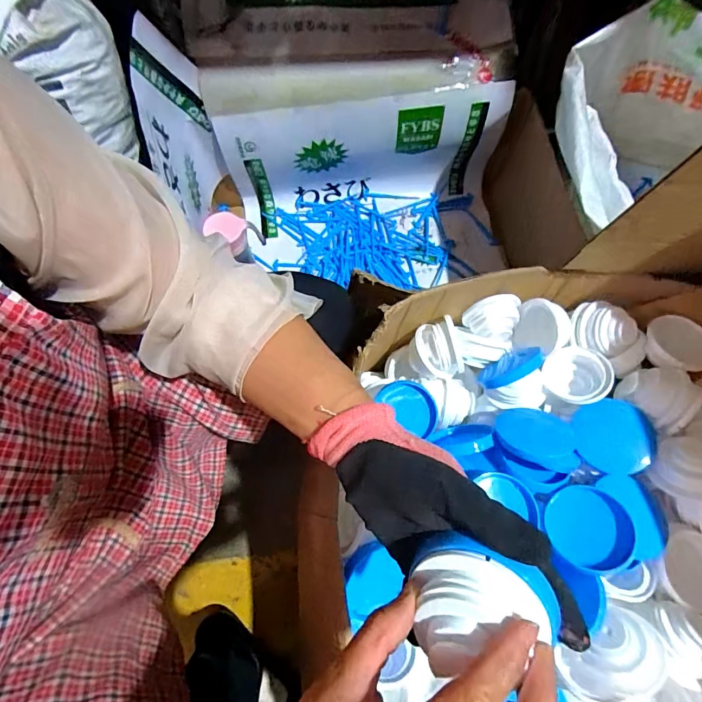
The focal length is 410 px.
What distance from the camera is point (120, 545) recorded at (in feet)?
1.272

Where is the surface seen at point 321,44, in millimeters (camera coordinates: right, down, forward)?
(-49, -506, 667)

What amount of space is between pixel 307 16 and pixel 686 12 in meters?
0.558

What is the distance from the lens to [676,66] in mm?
646

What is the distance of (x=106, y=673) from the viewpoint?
350 mm

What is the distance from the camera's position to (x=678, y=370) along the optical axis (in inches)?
17.70

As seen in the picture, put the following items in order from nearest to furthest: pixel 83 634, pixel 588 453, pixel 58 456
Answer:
pixel 58 456 < pixel 83 634 < pixel 588 453

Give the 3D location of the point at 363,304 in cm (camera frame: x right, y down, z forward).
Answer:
(1.4, -5.1, 44.2)

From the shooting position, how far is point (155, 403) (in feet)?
1.381

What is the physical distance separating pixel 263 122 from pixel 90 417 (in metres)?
0.625

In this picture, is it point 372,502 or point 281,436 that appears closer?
point 372,502

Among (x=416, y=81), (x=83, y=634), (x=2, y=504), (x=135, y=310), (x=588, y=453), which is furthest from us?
(x=416, y=81)

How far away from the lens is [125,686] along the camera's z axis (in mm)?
349

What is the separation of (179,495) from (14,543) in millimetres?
278

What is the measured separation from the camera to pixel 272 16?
65.3 centimetres

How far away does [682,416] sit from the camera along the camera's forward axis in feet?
1.412

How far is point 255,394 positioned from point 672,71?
0.844m

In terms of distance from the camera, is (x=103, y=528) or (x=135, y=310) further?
(x=103, y=528)

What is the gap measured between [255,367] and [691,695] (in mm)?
533

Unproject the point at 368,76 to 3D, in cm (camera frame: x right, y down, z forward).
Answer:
(3.0, -47.3, 69.6)

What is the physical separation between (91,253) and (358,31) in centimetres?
65.8

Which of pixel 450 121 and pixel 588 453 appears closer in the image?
pixel 588 453

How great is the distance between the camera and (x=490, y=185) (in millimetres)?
891
